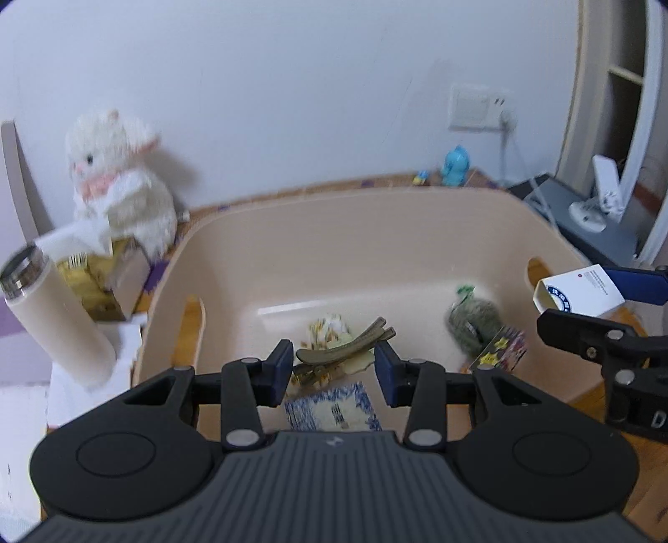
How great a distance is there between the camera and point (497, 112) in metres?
0.526

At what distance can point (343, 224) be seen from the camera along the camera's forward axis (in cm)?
27.5

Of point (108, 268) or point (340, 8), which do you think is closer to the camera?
point (108, 268)

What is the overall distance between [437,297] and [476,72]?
1.498 feet

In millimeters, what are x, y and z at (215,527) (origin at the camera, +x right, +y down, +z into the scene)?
(-20, 40, 35)

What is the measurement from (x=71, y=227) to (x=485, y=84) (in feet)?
2.334

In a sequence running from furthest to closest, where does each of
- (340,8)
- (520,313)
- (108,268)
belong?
(340,8), (108,268), (520,313)

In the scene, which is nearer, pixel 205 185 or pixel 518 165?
pixel 205 185

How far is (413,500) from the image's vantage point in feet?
0.142

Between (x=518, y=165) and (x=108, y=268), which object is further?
(x=518, y=165)

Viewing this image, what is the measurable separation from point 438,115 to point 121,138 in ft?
1.712

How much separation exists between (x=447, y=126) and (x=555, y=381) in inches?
19.42

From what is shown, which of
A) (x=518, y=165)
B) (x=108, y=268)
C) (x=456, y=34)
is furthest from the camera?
(x=518, y=165)

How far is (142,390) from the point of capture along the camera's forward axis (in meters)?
0.077

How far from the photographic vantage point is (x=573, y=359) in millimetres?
189

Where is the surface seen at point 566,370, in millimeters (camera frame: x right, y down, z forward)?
(181, 75, 197)

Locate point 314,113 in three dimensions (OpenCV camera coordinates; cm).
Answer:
(-4.0, -26.0, 45.4)

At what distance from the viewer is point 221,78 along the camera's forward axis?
373 millimetres

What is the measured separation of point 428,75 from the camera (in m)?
0.453

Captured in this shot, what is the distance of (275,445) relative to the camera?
58 millimetres

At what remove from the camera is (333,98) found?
0.446 metres

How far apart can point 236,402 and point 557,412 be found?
0.275 feet

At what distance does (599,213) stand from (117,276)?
2.973ft
